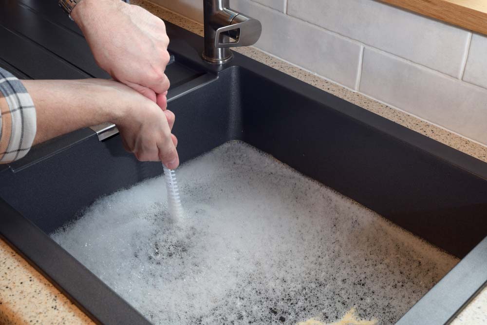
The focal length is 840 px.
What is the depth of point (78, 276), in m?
0.973
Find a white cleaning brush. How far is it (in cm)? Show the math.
Position in the image: (173, 193)
Endpoints: (163, 164), (177, 217)
Apparent size = sqrt((177 - 163)^2 + (217 - 164)^2) = 55 px
Physical size ≈ 8.0 cm
Depth = focal length * physical size / apparent size = 840 * 8.0 / 55 = 122.2 cm
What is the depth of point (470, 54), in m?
1.156
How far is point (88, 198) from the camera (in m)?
1.244
